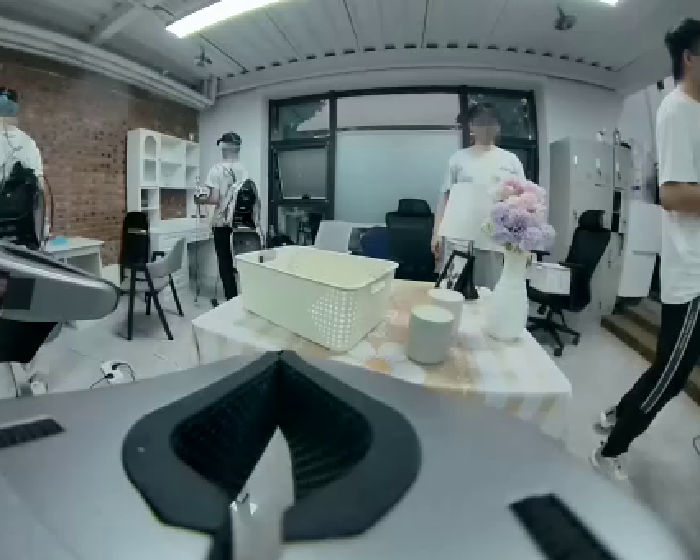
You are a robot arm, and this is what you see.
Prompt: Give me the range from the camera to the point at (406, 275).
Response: Roughly 2.25 m

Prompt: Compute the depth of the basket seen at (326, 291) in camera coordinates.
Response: Roughly 0.46 m

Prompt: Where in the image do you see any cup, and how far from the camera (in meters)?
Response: (431, 332), 0.47 m

